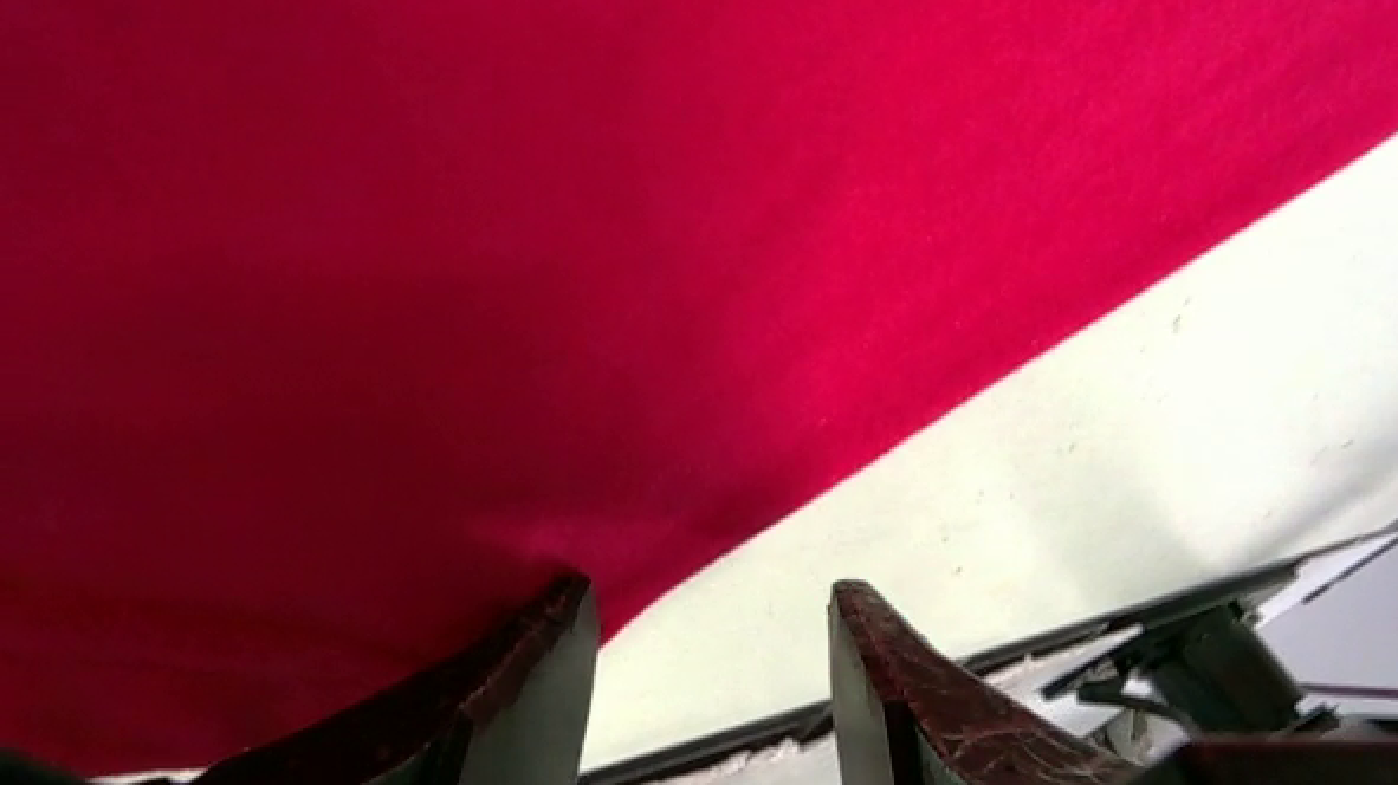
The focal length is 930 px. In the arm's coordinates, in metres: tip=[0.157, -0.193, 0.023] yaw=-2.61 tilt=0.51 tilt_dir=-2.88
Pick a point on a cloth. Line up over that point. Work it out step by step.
Cloth: pixel (460, 256)
Going straight down, the gripper lands at: (676, 543)
Gap right in the image ~ -0.018 m
Gap up in the image ~ 0.073 m
Image right, in the arm's axes = (cos(yaw), sin(yaw)) = (cos(-2.61), sin(-2.61)) = (-0.862, -0.507)
Image up, in the arm's axes = (-sin(yaw), cos(yaw)) = (0.507, -0.862)
Move = gap right * image right + gap up * image up = -0.018 * (-0.862, -0.507) + 0.073 * (0.507, -0.862) = (0.053, -0.054) m
Goal = tip + move = (0.157, -0.193) + (0.053, -0.054) = (0.210, -0.247) m
Distance to move = sqrt(0.053**2 + (-0.054)**2) = 0.076 m
Lined up to begin with (within 0.02 m)? 0.076 >= 0.02, so no
